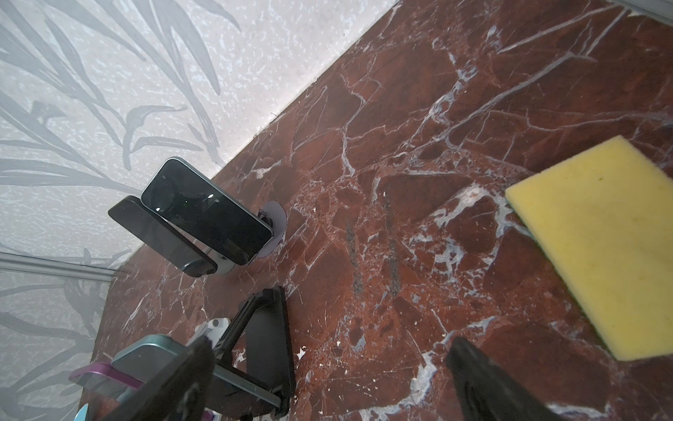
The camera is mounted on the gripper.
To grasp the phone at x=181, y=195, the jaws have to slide left.
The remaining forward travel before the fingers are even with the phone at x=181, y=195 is 19.6 centimetres.
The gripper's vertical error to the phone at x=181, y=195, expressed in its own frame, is 2.1 centimetres down.
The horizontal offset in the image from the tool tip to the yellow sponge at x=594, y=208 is 17.6 centimetres right.
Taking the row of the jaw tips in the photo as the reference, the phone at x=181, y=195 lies above it.
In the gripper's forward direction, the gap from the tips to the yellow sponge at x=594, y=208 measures 7.6 centimetres.
